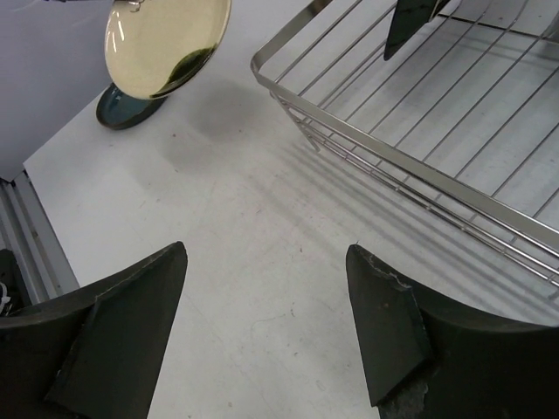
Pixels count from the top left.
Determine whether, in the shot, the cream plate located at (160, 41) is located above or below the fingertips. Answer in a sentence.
In the shot, the cream plate located at (160, 41) is above the fingertips.

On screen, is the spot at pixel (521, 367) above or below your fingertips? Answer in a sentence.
The spot at pixel (521, 367) appears below the fingertips in the 2D image.

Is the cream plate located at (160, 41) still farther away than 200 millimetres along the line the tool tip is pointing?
Yes.

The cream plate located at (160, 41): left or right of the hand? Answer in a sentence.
The cream plate located at (160, 41) lies to the gripper's left.

